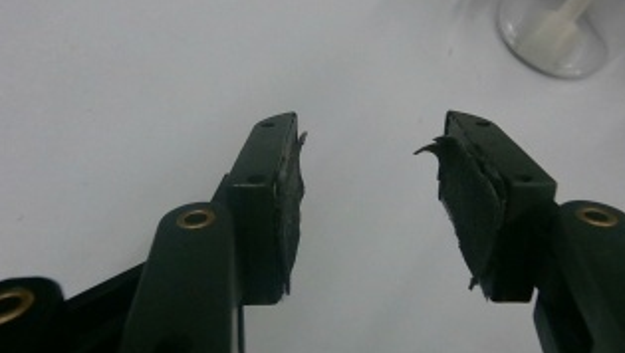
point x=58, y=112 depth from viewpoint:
22.3 cm
